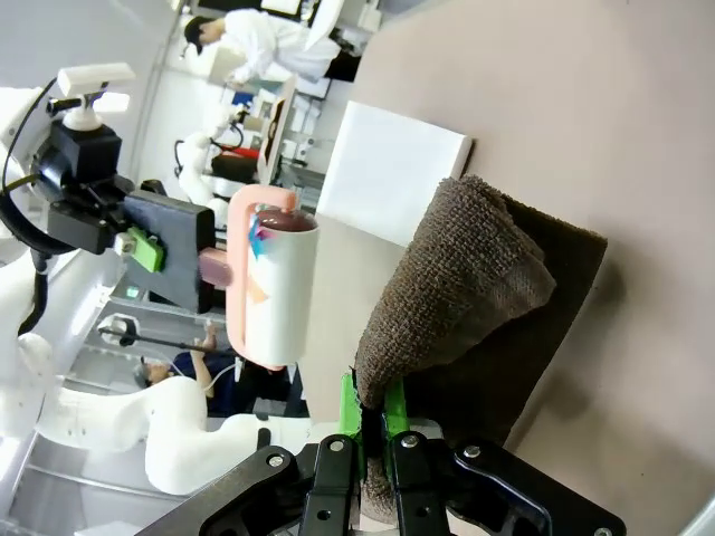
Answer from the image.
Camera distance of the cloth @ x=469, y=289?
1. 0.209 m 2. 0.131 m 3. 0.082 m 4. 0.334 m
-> 2. 0.131 m
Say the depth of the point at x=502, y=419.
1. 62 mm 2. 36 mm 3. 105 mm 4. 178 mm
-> 4. 178 mm
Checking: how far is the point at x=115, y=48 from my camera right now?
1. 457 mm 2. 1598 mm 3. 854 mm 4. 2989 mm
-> 4. 2989 mm
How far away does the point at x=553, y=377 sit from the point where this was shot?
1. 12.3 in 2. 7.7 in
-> 2. 7.7 in
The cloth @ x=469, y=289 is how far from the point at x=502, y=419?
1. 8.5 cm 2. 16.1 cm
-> 1. 8.5 cm
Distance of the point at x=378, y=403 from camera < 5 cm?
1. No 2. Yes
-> 1. No
